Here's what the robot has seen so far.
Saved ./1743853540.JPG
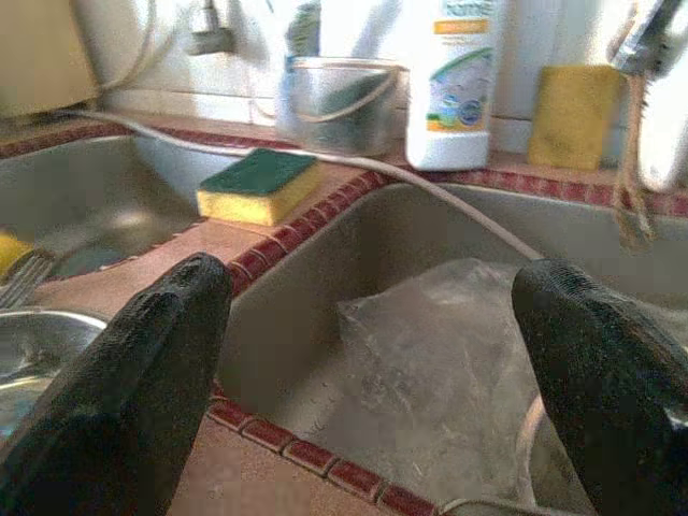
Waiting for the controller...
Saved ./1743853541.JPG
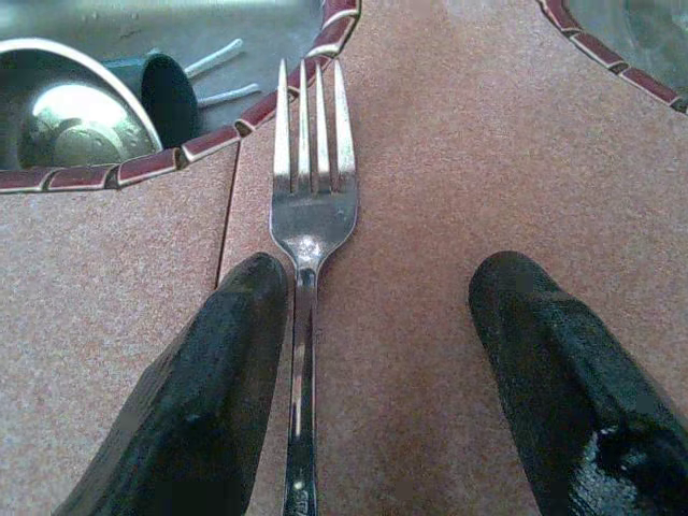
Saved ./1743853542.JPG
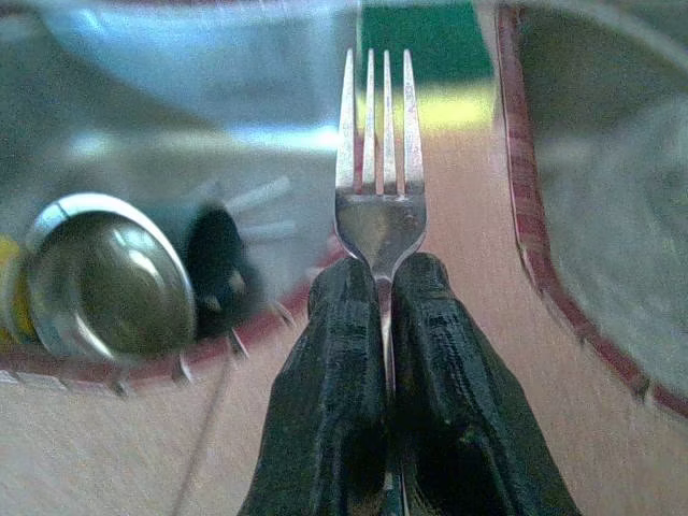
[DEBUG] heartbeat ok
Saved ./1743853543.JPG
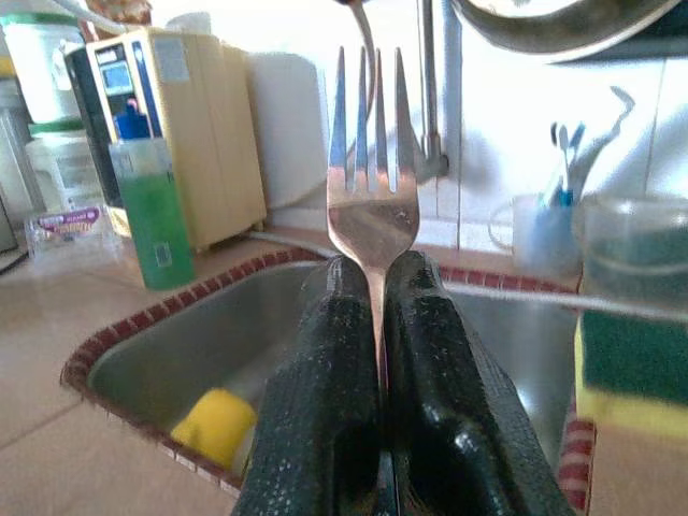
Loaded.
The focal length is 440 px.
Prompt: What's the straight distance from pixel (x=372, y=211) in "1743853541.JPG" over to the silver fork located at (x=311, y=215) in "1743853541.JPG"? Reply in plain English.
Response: Straight line: 16 millimeters.

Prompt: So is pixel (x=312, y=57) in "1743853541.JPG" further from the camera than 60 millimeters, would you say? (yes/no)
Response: yes

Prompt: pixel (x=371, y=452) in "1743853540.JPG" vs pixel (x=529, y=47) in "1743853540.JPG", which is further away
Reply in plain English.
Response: Farther: pixel (x=529, y=47) in "1743853540.JPG"

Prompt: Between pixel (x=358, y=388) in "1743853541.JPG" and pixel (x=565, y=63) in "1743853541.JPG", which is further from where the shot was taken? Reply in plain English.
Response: Pixel (x=565, y=63) in "1743853541.JPG" sits farther back.

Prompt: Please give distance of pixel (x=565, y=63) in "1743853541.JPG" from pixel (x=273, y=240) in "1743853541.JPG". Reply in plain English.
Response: It comes to 108 millimeters.

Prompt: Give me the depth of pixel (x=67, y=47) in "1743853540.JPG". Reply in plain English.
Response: About 657 millimeters.

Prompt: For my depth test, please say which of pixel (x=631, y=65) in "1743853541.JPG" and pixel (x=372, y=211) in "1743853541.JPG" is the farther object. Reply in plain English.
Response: Pixel (x=631, y=65) in "1743853541.JPG" is further away.

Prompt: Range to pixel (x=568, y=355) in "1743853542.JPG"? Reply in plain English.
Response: It's roughly 140 millimeters from the lens.

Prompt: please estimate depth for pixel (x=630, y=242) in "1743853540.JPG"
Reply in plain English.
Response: I'd estimate 358 millimeters.

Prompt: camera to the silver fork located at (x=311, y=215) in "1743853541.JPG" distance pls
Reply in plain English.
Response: 114 millimeters, roughly.

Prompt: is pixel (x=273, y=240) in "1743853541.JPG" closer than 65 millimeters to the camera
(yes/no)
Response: no

